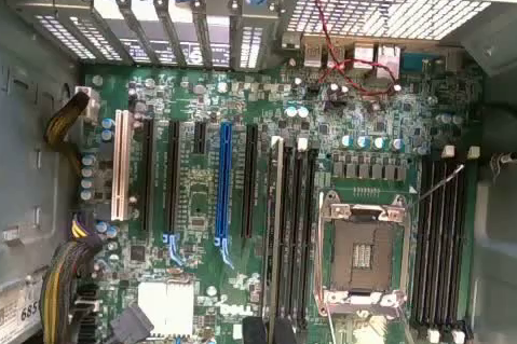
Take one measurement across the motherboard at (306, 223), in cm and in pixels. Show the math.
Actual span ≈ 26.2 cm
Endpoints: (95, 225), (421, 223)
Span in pixels = √((421 − 95)² + (225 − 223)²) = 326 px
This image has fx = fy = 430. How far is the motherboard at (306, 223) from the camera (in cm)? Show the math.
Distance from the camera = focal length × actual span ÷ span in pixels = 430 × 26.2 ÷ 326 = 34.6 cm
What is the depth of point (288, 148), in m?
0.330
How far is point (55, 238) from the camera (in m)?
0.316
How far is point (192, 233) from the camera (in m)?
0.344
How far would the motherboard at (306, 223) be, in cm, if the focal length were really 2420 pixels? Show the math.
Distance from the camera = focal length × actual span ÷ span in pixels = 2420 × 26.2 ÷ 326 = 194.5 cm
